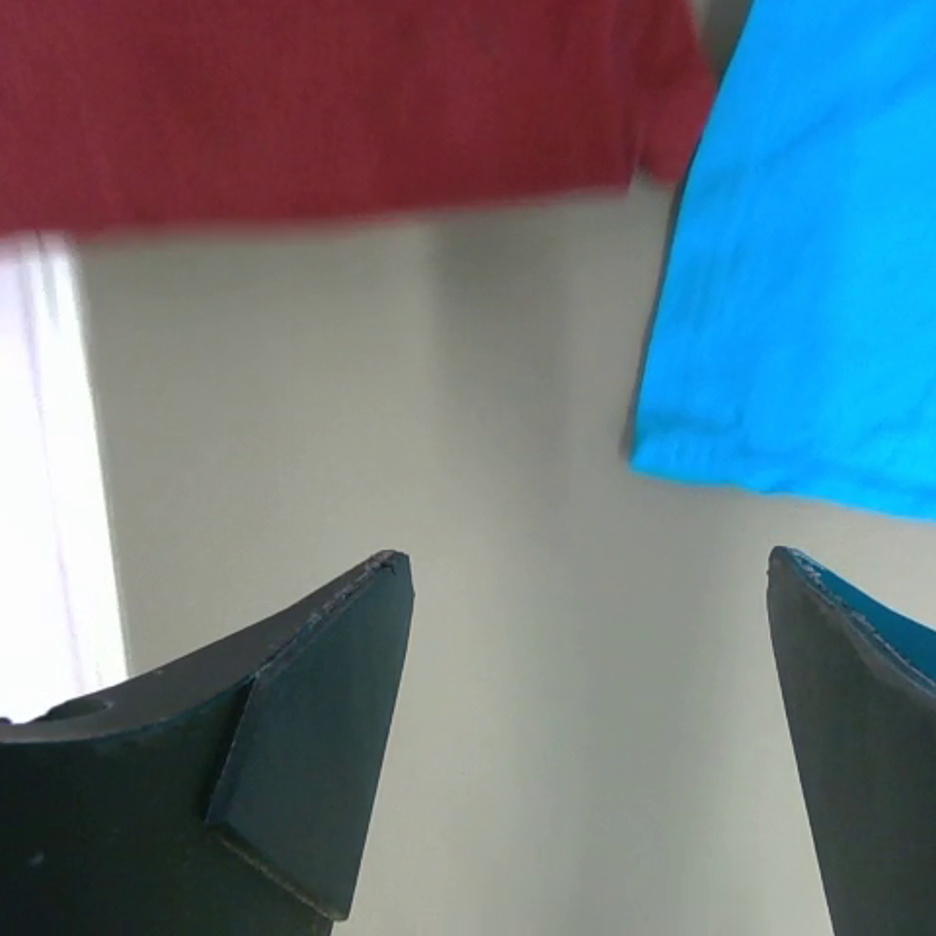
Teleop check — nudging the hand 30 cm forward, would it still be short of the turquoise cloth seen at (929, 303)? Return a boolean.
False
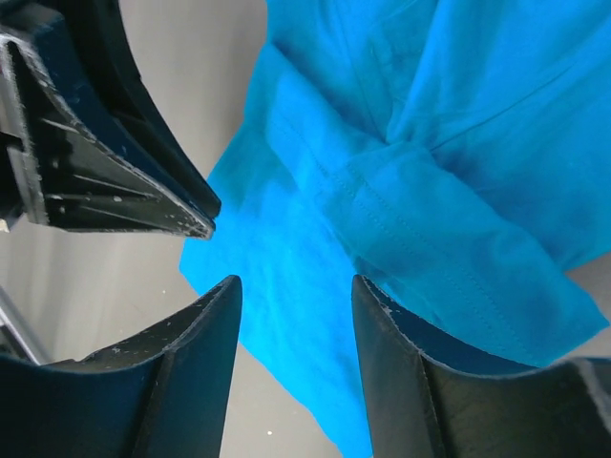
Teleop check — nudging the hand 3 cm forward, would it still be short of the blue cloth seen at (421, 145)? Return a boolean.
True
